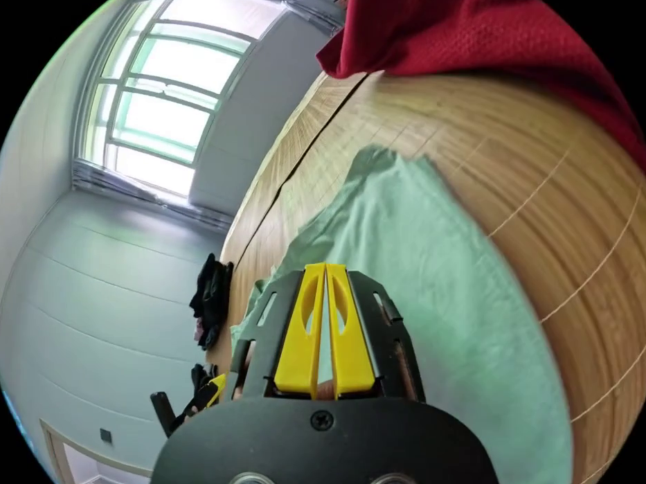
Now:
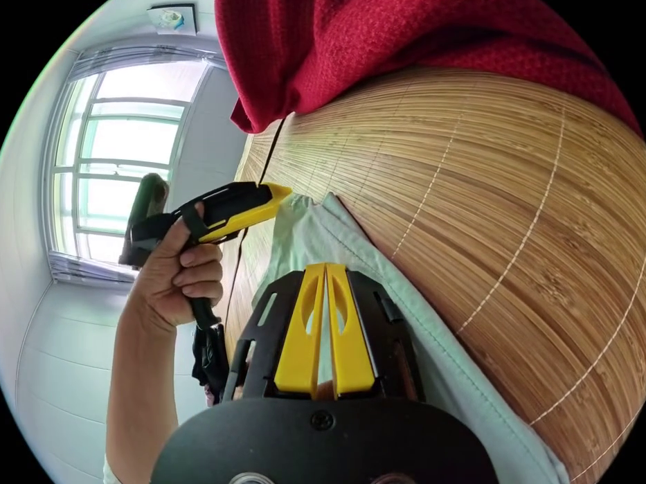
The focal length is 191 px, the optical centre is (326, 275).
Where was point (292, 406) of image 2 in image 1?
on the gripper
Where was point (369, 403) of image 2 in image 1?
on the gripper
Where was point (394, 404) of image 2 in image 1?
on the gripper
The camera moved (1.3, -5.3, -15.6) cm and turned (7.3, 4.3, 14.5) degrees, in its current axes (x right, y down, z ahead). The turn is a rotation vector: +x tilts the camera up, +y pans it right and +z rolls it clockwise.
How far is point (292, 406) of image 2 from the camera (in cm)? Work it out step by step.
Same point in image 1: it moves with the camera, so can't triangulate
Depth by eye ~ 4.8 cm
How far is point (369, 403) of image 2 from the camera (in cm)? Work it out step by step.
Same point in image 1: it moves with the camera, so can't triangulate
Depth by eye ~ 4.8 cm
